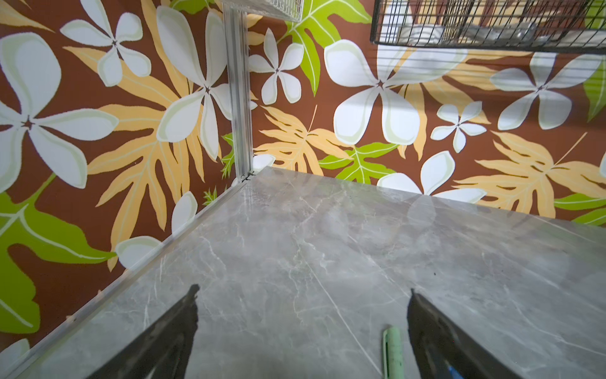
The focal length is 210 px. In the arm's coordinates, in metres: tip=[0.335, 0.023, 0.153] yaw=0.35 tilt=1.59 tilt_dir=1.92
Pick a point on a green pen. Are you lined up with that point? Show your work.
Green pen: at (392, 344)
Where the gripper would land if lowered vertically: below the picture
Offset right in the picture ≈ 0.101 m
Offset up in the picture ≈ 0.065 m
Picture right, in the arm's axes = (cos(yaw), sin(yaw)) = (cos(0.35), sin(0.35)) = (0.939, 0.343)
Picture up, in the arm's axes = (-sin(yaw), cos(yaw)) = (-0.343, 0.939)
Move = offset right × picture right + offset up × picture up = 0.101 × (0.939, 0.343) + 0.065 × (-0.343, 0.939) = (0.073, 0.096) m
Target = tip + move = (0.335, 0.023) + (0.073, 0.096) = (0.408, 0.119) m
Length of the move = √(0.073² + 0.096²) = 0.121 m
Lined up (within 0.02 m)? 0.121 ≥ 0.02, so no
